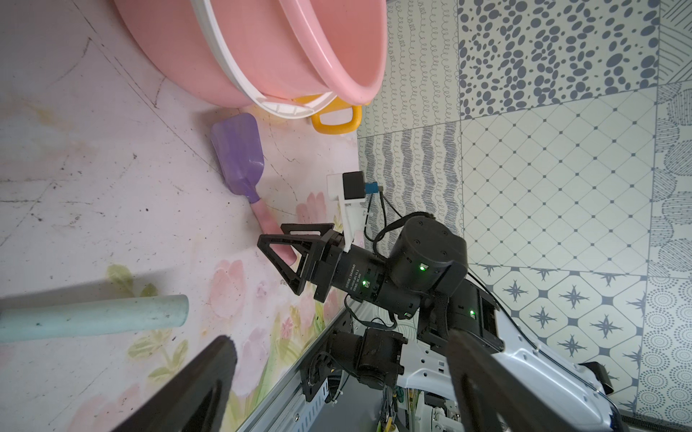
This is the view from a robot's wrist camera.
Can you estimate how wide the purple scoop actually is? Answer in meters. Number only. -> 0.048
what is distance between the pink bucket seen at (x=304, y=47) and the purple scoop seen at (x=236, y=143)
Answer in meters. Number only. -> 0.161
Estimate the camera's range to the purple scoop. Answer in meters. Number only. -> 0.272
